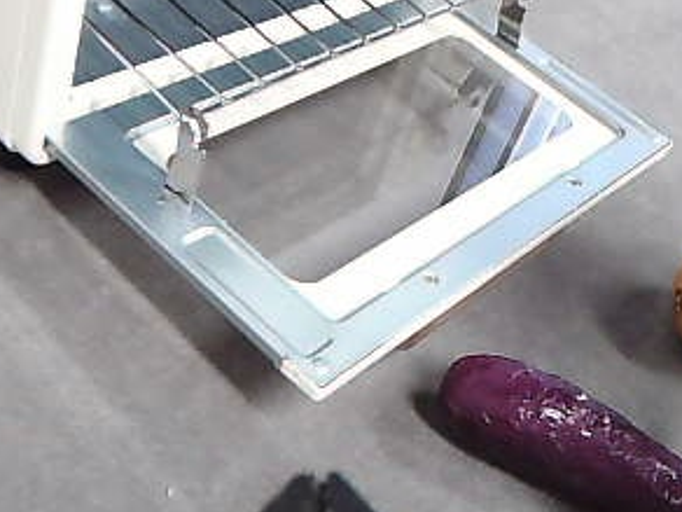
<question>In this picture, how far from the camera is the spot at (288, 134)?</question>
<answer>21.6 inches</answer>
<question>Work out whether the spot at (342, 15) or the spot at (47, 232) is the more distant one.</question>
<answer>the spot at (342, 15)</answer>
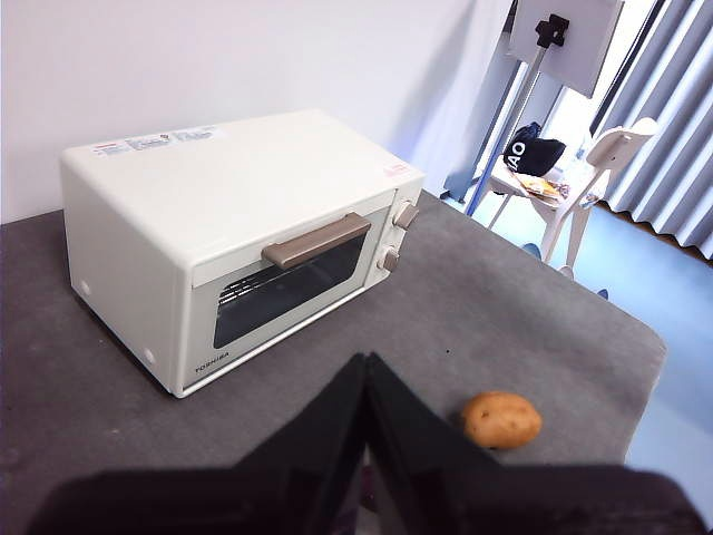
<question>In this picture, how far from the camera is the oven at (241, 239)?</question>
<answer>17.5 inches</answer>
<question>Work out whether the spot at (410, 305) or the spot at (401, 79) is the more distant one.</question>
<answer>the spot at (401, 79)</answer>
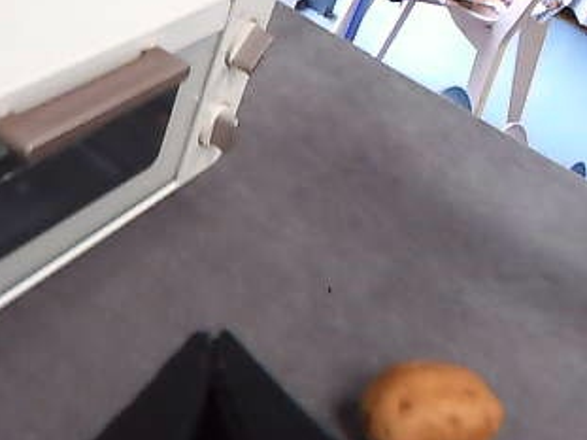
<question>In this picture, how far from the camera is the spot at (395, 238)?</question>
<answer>29.7 inches</answer>
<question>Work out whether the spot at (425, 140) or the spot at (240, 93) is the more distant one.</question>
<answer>the spot at (425, 140)</answer>
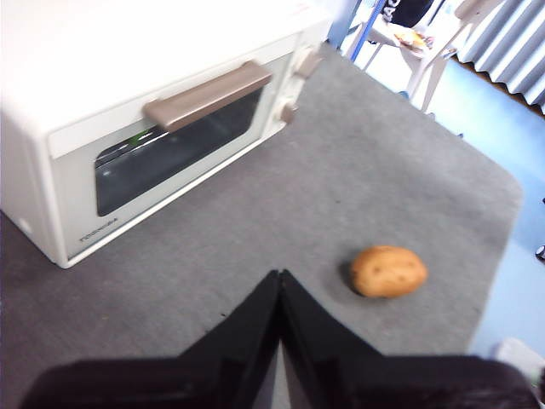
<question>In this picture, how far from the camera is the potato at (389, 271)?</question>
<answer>17.8 inches</answer>
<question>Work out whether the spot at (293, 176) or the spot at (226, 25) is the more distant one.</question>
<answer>the spot at (293, 176)</answer>
